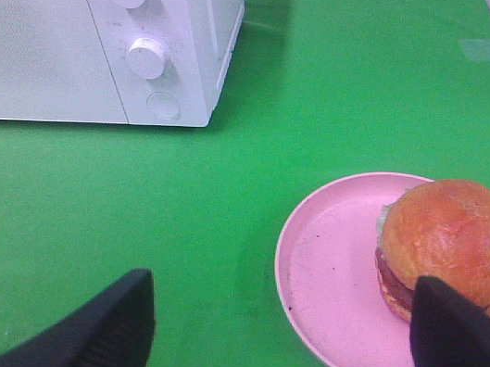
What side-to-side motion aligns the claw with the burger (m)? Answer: Right by 0.106 metres.
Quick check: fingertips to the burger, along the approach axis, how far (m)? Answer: 0.153 metres.
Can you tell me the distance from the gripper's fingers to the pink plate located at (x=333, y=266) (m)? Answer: 0.288 metres.
